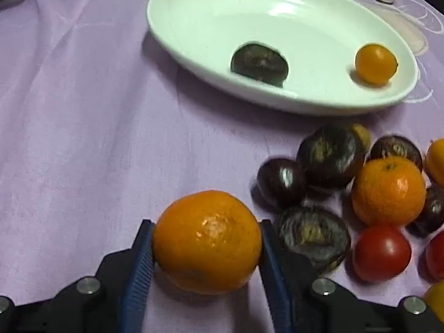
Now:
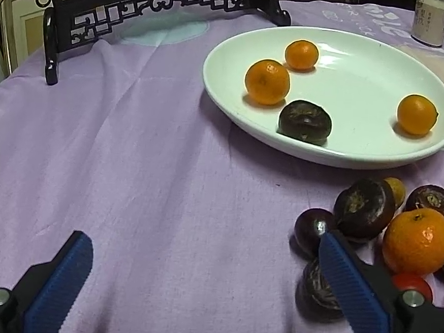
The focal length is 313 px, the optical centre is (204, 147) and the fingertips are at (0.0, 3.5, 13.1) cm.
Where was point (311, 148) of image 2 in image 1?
[269, 90]
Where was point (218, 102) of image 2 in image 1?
[164, 42]
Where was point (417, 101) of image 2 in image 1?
[377, 50]
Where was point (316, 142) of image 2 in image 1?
[274, 84]
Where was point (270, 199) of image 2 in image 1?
[225, 147]
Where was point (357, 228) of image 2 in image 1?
[327, 176]
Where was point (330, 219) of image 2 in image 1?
[296, 167]
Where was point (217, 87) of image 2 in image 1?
[163, 27]
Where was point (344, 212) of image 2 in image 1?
[310, 160]
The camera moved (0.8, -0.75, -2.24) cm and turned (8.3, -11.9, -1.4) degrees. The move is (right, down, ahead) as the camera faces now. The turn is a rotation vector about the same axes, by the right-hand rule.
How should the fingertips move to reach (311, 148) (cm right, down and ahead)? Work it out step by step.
Same point in image 1: (269, 90)
Lens distortion: too large to triangulate
Estimated depth ≈ 19.1 cm
Right of the camera ≈ 6.8 cm
Down from the camera ≈ 0.1 cm
From the fingertips = (right, down, depth) - fingertips = (6.8, 0.1, 19.1) - (0.0, 3.5, 13.1) = (6.8, -3.4, 6.0) cm
Is that point where the fingertips would close? no
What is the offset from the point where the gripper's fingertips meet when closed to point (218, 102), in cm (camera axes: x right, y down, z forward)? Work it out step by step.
Same point in image 1: (164, 42)
Lens distortion: too large to triangulate
Estimated depth ≈ 23.9 cm
Right of the camera = (x - centre x) × depth / focal length = (218 - 204) × 23.9 / 313 = 1.1 cm
Down from the camera = (y - centre y) × depth / focal length = (102 - 147) × 23.9 / 313 = -3.4 cm
From the fingertips = (right, down, depth) - fingertips = (1.1, -3.4, 23.9) - (0.0, 3.5, 13.1) = (1.1, -6.9, 10.8) cm
Is that point where the fingertips would close? no
